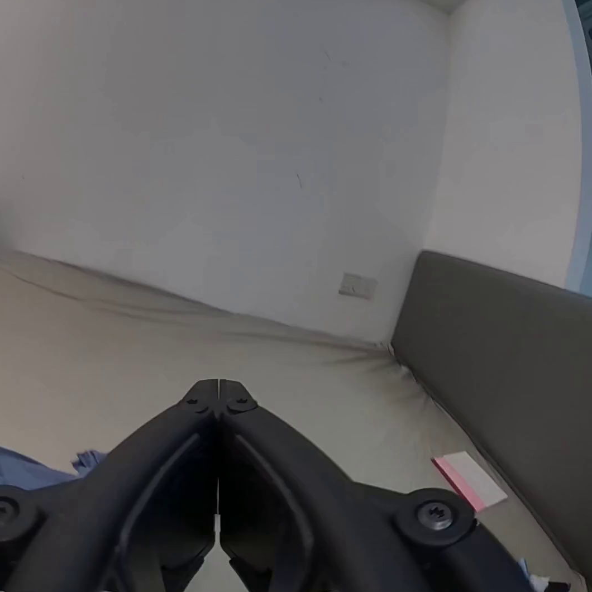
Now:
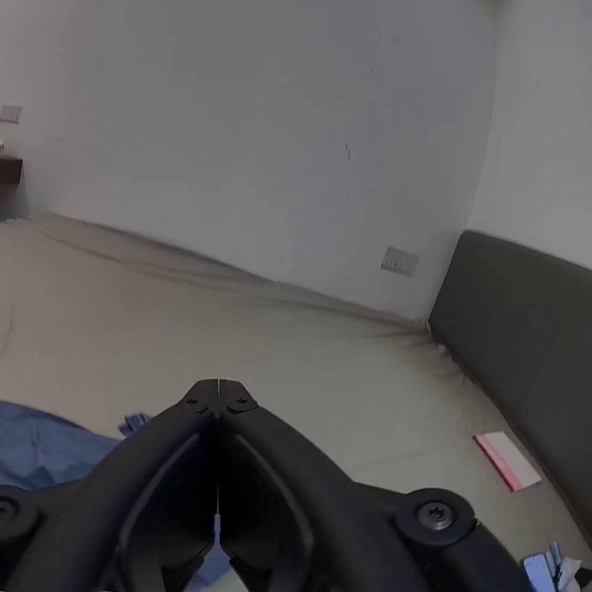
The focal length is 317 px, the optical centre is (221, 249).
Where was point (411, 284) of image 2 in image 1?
[371, 308]
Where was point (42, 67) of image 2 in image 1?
[5, 105]
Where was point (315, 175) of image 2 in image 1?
[269, 207]
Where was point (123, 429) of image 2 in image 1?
[75, 464]
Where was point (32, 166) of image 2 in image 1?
out of view
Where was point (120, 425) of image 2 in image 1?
[73, 461]
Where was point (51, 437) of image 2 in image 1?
[11, 471]
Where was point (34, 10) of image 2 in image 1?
out of view
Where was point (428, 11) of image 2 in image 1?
[381, 37]
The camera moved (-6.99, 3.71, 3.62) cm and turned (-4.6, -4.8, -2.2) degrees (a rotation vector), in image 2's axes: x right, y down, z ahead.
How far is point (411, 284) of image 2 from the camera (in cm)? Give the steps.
Match in image 1: (371, 308)
Lens distortion: too large to triangulate
Depth by eye ≈ 132.0 cm
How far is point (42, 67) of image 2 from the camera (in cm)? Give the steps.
Match in image 1: (5, 105)
Lens distortion: too large to triangulate
Depth by eye ≈ 139.1 cm
